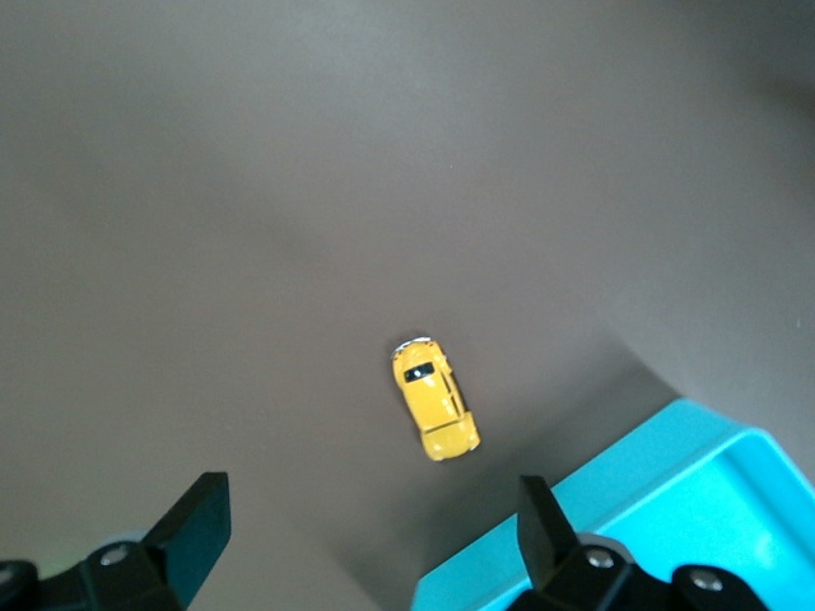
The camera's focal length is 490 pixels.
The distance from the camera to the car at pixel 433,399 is 40.2 centimeters.
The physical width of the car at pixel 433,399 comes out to 4.6 centimeters.
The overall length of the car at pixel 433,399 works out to 10.9 centimeters.
